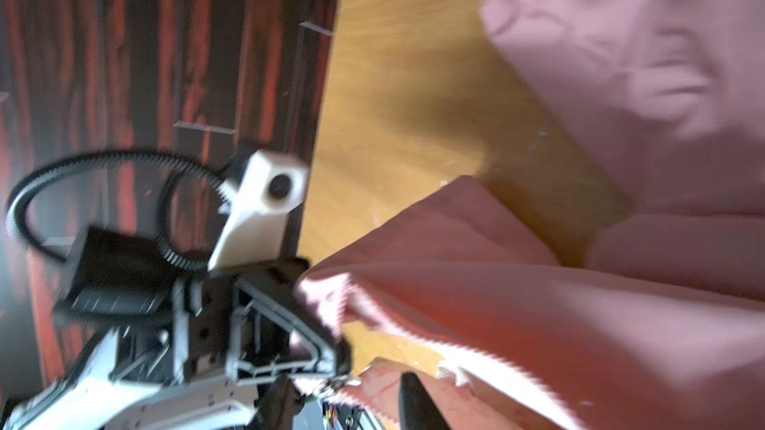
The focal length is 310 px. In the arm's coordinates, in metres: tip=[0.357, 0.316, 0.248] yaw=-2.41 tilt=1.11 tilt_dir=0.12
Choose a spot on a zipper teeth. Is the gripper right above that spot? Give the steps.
Zipper teeth: at (352, 290)
Spot straight below the gripper: (337, 390)
Error right in the image ≈ -0.047 m (measured parallel to the ground, though from here the point appears right of the landing spot)
Error up in the image ≈ 0.019 m
Image right, in the arm's axes = (cos(yaw), sin(yaw)) = (cos(-2.41), sin(-2.41)) = (-0.744, -0.668)
Image up, in the arm's axes = (-sin(yaw), cos(yaw)) = (0.668, -0.744)
Move = error right * image right + error up * image up = -0.047 * (-0.744, -0.668) + 0.019 * (0.668, -0.744) = (0.048, 0.017) m
Goal = tip + move = (0.357, 0.316) + (0.048, 0.017) = (0.405, 0.333) m
Length of the move = sqrt(0.048^2 + 0.017^2) = 0.051 m
Lined up (within 0.02 m)? 0.051 >= 0.02, so no
